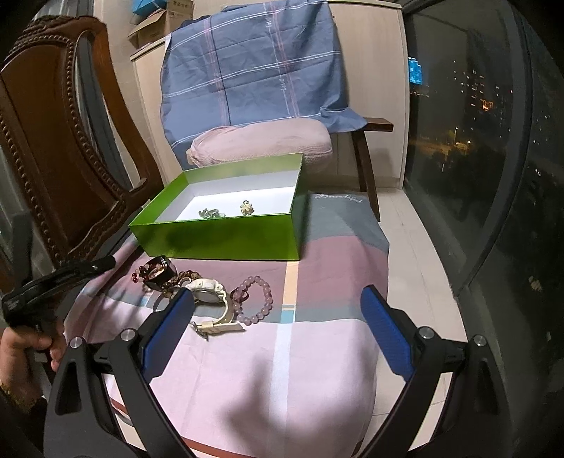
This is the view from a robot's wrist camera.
Q1. Compared with the surface at <382, 190>, is the surface at <176, 129> farther from the camera?
A1. no

Q2. Compared with the surface at <247, 131>, is the surface at <299, 231> farther from the camera?
A2. no

Q3. Compared with the surface at <211, 140>, is the surface at <99, 222> farther from the camera?
A3. no

Q4. what depth is the surface at <274, 270> at
In cm, please.
A4. 27.2

